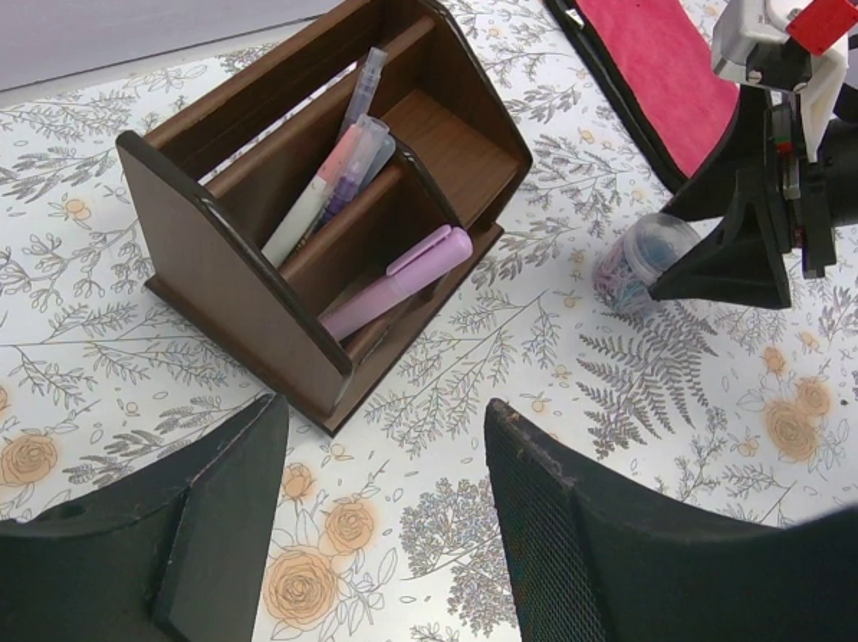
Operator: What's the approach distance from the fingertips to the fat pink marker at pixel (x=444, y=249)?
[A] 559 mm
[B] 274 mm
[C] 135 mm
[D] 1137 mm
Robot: [C] 135 mm
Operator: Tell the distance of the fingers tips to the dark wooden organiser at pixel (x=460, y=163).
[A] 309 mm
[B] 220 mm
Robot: [B] 220 mm
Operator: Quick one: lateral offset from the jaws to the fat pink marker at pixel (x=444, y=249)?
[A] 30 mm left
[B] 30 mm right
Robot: [B] 30 mm right
